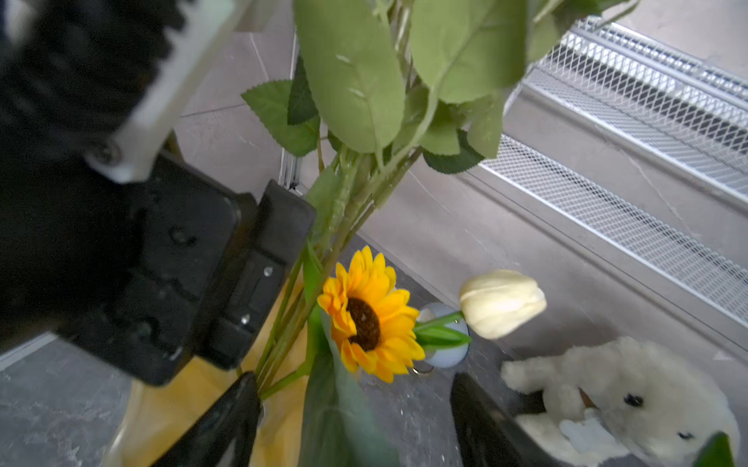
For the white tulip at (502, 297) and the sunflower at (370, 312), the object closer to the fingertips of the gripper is the sunflower.
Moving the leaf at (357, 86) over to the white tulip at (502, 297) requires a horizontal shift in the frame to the right.
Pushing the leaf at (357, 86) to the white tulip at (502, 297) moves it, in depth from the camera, farther
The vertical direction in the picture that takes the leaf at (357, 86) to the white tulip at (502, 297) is down.
